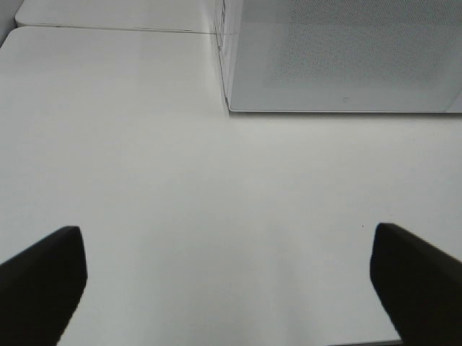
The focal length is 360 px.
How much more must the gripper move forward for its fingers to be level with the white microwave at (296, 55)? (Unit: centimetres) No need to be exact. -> 35 centimetres
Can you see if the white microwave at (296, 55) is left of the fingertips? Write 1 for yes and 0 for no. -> 0
